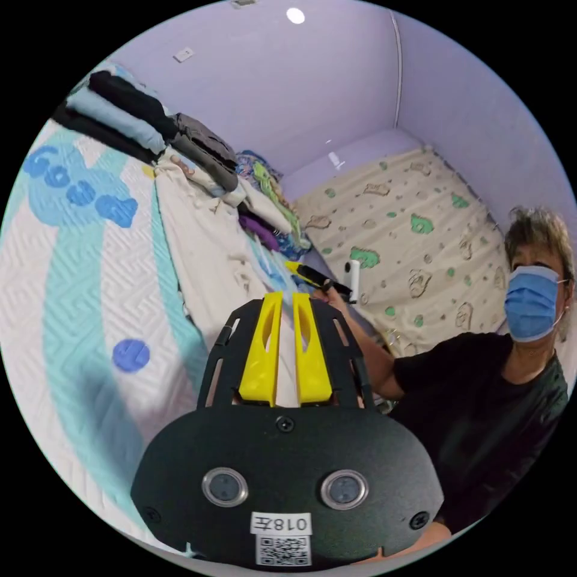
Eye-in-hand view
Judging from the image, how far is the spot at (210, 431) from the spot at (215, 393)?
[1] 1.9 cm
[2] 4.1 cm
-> 1
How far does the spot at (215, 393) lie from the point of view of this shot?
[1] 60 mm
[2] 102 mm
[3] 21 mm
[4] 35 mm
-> 1
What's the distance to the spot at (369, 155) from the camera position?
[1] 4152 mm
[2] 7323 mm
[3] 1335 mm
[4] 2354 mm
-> 3
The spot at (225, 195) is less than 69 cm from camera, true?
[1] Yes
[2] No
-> 1
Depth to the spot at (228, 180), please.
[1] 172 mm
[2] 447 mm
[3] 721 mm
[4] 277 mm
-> 2
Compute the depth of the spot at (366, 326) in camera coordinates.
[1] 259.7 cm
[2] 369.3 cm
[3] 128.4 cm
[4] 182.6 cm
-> 3
